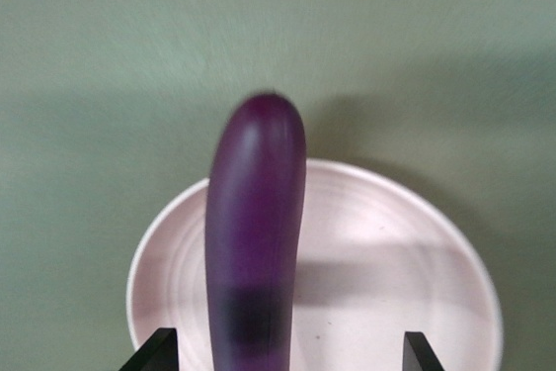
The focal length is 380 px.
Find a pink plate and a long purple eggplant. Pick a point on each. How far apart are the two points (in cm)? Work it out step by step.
Pink plate: pixel (391, 294), depth: about 20.3 cm
Long purple eggplant: pixel (253, 273), depth: about 14.9 cm
Offset across the image: about 6.8 cm
Depth offset = 20.3 - 14.9 = 5.4 cm
Straight-line distance = sqrt(offset across the image^2 + depth offset^2) = sqrt(6.8^2 + 5.4^2) = 8.7 cm
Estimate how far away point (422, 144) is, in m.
0.185
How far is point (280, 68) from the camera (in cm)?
18.3
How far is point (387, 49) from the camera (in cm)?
17.4
